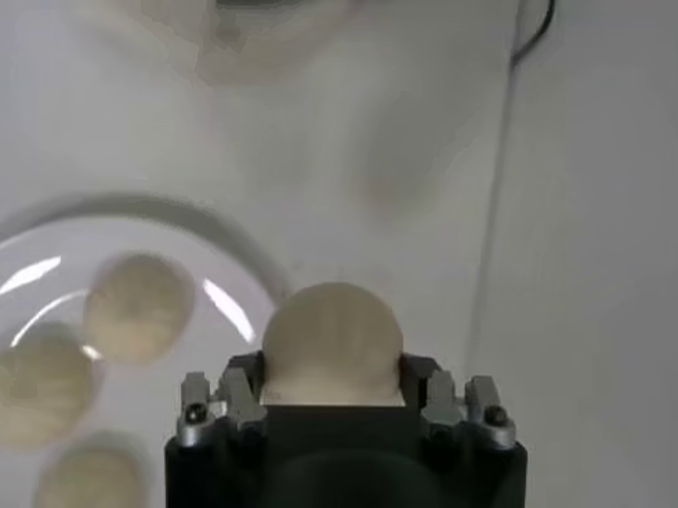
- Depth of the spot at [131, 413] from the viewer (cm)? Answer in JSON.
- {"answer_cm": 39.7}
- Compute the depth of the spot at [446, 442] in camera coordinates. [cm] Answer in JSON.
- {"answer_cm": 14.7}
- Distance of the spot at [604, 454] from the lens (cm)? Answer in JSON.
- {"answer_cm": 54.9}
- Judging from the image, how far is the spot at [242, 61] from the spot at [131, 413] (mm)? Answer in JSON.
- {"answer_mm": 350}
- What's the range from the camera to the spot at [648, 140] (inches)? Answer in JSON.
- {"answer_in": 23.1}
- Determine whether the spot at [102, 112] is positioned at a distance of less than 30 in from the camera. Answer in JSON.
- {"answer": true}
